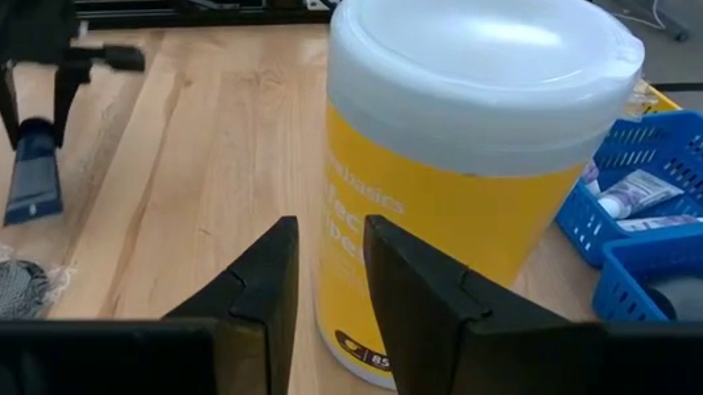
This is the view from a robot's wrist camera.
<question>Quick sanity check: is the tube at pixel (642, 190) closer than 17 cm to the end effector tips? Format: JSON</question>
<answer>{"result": false}</answer>
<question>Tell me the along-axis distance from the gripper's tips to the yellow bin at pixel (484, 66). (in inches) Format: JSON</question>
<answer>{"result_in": 1.4}</answer>
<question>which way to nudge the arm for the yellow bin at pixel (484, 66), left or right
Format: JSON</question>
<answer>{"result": "right"}</answer>
